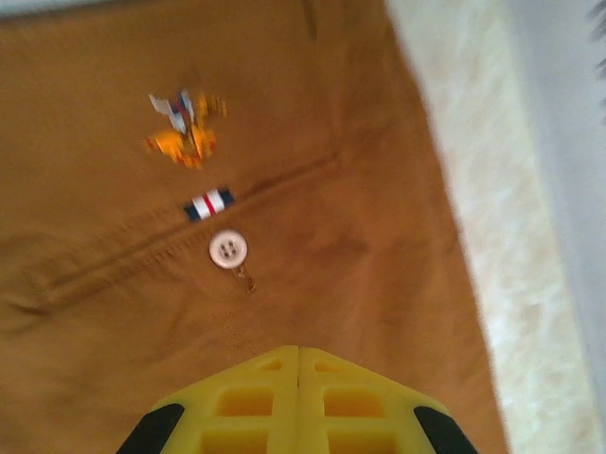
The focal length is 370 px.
distance the white button near (228,250) to point (360,418): 13.2 cm.
the white button near (228,250) depth (from camera): 18.3 cm.
distance from camera to point (175,29): 15.7 cm.
shallower of point (360,418) and point (224,65): Point (360,418).
closer: point (302,246) or point (167,139): Point (167,139).
depth reading for point (281,58): 18.2 cm.
point (171,109) depth (from camera): 16.0 cm.
